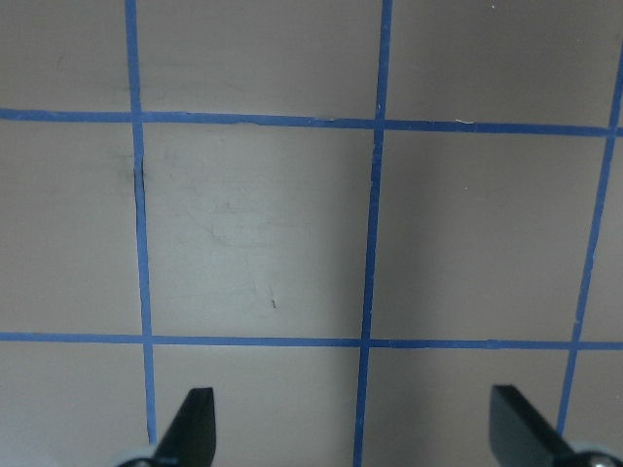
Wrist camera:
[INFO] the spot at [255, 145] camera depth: 45 cm
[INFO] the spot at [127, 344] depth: 50 cm
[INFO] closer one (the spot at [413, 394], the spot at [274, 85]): the spot at [274, 85]
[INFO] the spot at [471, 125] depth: 46 cm
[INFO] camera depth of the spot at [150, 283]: 48 cm
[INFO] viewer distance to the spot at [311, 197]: 47 cm
